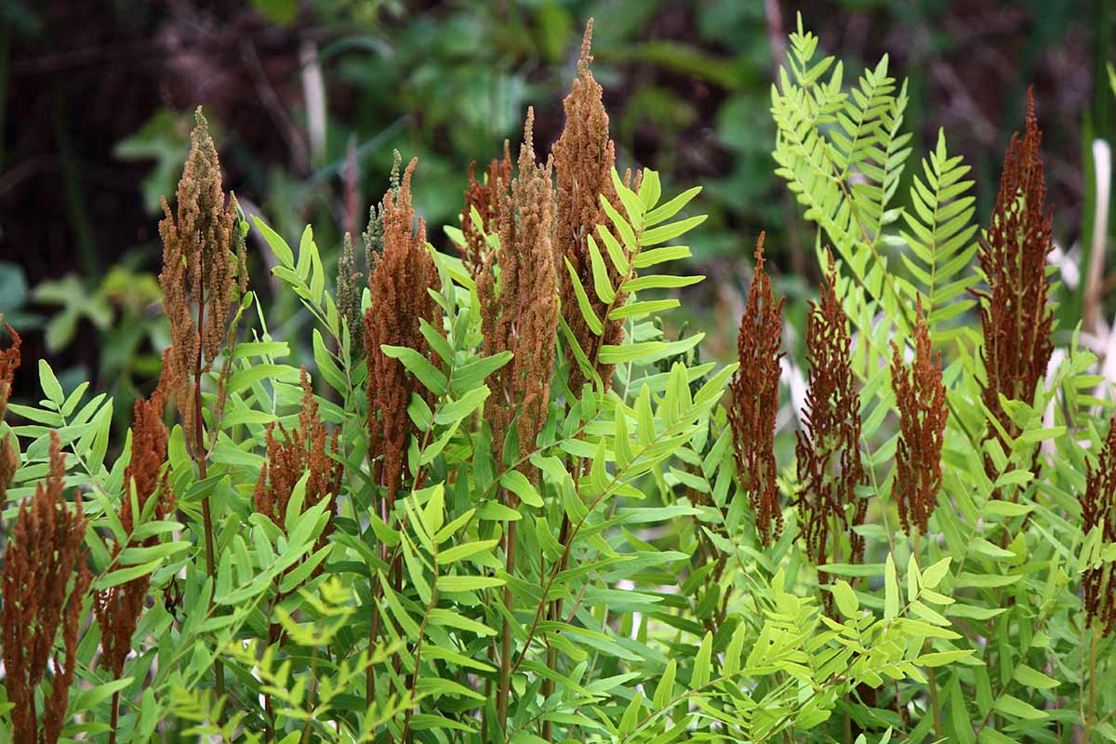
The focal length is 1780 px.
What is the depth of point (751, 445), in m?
1.255
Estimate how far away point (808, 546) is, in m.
1.294
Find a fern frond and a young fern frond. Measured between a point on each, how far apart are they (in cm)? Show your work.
Fern frond: pixel (843, 160), depth ≈ 138.4 cm
Young fern frond: pixel (627, 264), depth ≈ 117.1 cm
Gap across the image ≈ 20.0 cm
Depth gap = 138.4 - 117.1 = 21.3 cm
Distance = √(gap across the image² + depth gap²) = √(20.0² + 21.3²) = 29.2 cm
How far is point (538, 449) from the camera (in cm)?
115.1
